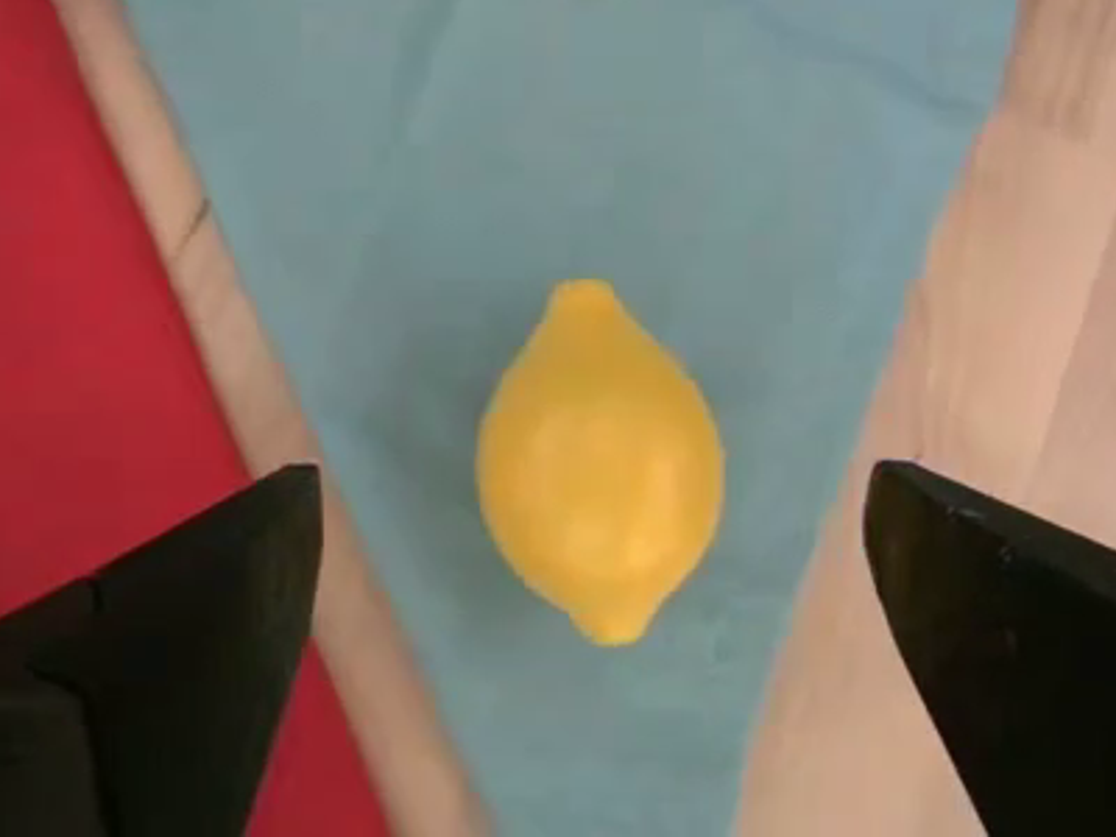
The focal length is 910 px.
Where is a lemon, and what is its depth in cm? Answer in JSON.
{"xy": [601, 461], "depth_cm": 14.9}
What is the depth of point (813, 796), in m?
0.187
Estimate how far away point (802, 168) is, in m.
0.190
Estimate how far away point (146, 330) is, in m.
0.169
